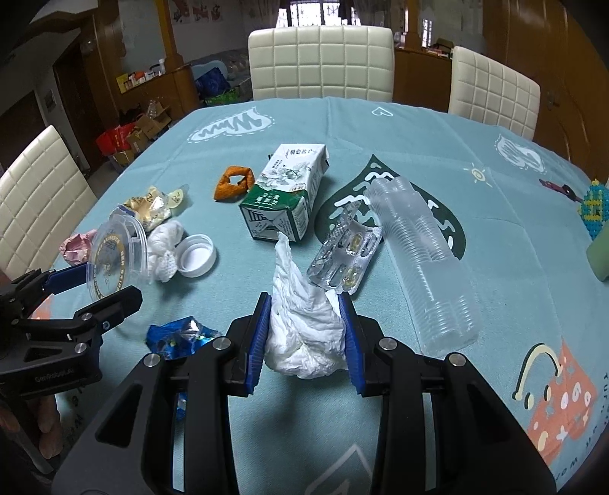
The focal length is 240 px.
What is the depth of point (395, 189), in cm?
20.3
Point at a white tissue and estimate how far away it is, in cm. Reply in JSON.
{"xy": [163, 239], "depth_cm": 16.6}
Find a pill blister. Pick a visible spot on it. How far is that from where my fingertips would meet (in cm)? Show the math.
Where the fingertips would meet: pixel (305, 309), depth ≈ 12.9 cm
Pill blister: pixel (339, 265), depth ≈ 17.7 cm
Forward = object depth − fingertip depth = 17.7 − 12.9 = 4.8 cm
Right of the fingertips ≈ 2.6 cm
Down from the fingertips ≈ -2.1 cm
Total distance = √(forward² + right² + down²) = √(4.8² + 2.6² + (-2.1)²) = 5.8 cm
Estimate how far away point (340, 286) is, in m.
0.166
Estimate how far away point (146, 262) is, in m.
0.150
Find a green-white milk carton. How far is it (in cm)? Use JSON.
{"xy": [280, 200], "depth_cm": 17.8}
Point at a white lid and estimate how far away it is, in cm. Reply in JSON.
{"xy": [195, 253], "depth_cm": 19.6}
